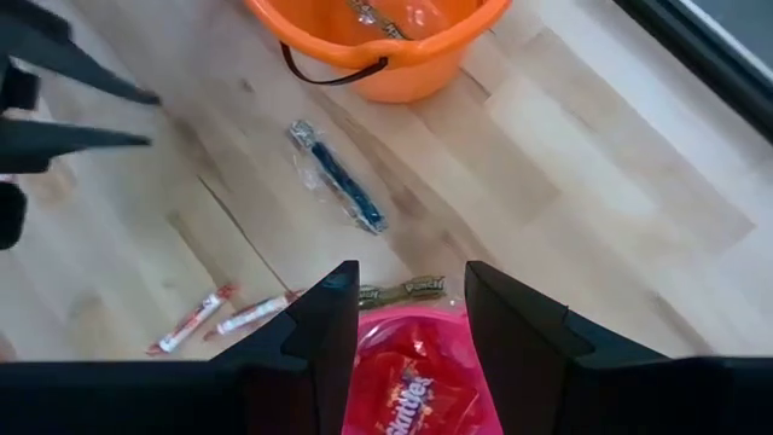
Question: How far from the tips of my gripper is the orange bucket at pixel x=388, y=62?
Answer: About 0.124 metres.

